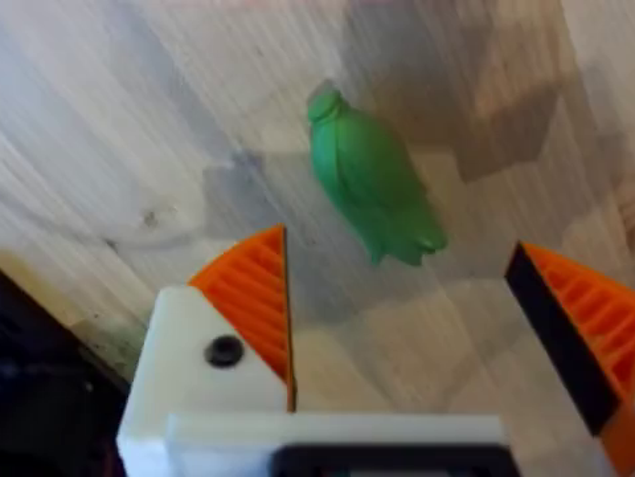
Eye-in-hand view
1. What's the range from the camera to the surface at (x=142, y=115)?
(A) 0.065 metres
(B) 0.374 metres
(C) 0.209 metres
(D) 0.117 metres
(C) 0.209 metres
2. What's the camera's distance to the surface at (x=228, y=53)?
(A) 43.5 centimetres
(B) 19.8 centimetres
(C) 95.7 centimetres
(B) 19.8 centimetres
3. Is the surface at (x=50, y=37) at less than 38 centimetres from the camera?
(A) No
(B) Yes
(B) Yes
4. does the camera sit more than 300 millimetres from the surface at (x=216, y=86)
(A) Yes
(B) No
(B) No
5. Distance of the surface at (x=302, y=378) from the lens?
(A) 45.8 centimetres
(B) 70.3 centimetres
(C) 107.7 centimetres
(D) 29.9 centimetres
(D) 29.9 centimetres
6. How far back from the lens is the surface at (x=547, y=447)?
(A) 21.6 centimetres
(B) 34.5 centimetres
(B) 34.5 centimetres
